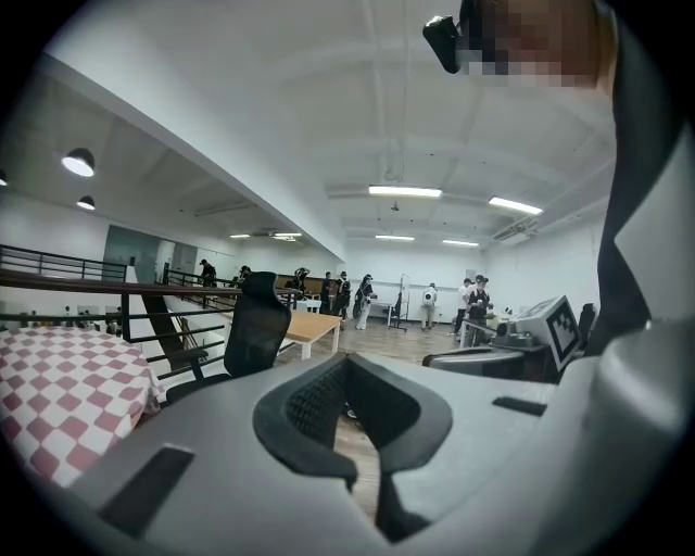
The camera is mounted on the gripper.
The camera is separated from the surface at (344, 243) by 6.02 meters.
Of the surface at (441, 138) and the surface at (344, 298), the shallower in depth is the surface at (441, 138).
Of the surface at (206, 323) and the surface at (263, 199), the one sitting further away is the surface at (206, 323).
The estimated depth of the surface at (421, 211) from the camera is 4.19 meters.
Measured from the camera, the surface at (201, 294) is 1.21 meters away.
